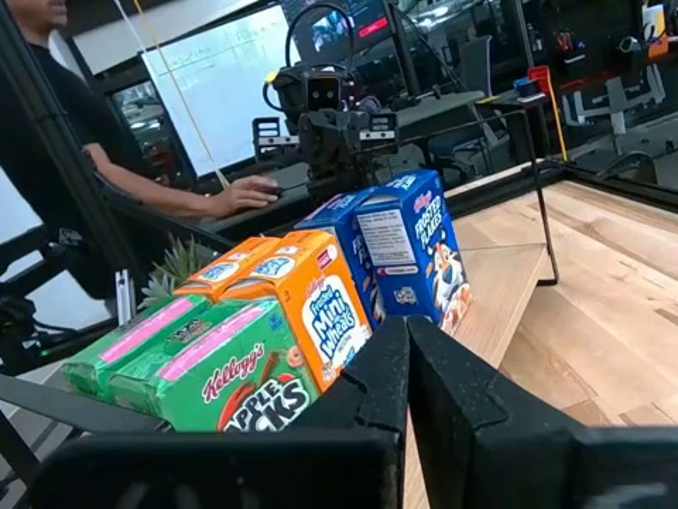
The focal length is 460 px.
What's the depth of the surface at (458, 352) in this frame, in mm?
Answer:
Approximately 82 mm.
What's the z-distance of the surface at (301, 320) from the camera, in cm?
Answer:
It's roughly 26.2 cm from the lens.
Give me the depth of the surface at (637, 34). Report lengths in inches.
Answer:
The surface at (637, 34) sits about 81.0 in away.
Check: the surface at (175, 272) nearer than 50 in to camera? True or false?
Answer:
True
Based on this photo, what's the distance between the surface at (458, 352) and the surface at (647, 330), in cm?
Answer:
Around 35.4 cm, point to point.
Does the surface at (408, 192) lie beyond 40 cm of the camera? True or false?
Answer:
False
